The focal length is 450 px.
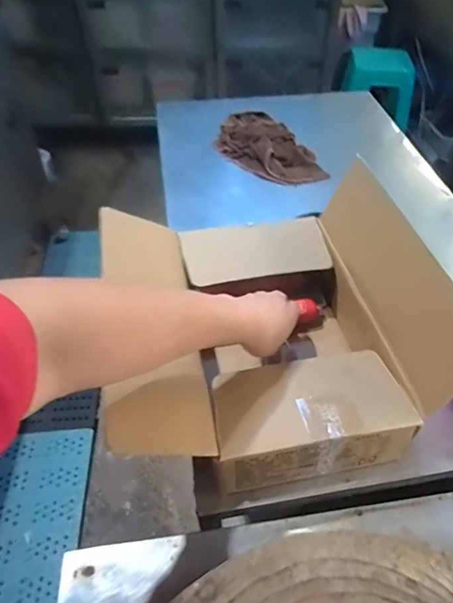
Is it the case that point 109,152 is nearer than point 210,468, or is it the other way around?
point 210,468

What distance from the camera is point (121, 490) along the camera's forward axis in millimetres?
1203

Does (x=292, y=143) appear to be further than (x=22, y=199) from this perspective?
No

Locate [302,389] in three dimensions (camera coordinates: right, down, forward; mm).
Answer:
(81, 93, 468)

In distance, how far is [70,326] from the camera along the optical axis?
285 millimetres

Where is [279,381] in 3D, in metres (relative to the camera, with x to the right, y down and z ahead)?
(0.058, 0.087, 0.476)

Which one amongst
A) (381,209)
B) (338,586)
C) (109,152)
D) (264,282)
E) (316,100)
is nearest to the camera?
(338,586)

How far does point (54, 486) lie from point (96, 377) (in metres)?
1.08

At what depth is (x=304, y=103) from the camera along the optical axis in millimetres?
1122

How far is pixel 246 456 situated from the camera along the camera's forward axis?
41.2cm

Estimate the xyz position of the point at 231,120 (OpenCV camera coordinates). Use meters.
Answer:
(0.013, -0.391, 1.001)

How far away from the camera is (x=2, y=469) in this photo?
1.26 meters

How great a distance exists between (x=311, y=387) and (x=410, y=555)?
0.593 feet

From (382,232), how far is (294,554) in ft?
1.19

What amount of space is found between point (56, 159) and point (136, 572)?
2.13m

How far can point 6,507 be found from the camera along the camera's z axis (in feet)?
3.92

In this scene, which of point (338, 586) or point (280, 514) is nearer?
point (338, 586)

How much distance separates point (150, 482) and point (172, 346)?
3.196 ft

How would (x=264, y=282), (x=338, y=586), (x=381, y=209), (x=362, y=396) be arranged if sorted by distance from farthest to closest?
(x=264, y=282)
(x=381, y=209)
(x=362, y=396)
(x=338, y=586)

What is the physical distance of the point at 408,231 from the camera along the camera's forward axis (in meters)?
0.50

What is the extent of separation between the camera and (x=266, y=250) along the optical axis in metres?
0.64

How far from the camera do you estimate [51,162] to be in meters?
2.19

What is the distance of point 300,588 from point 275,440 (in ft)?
0.42
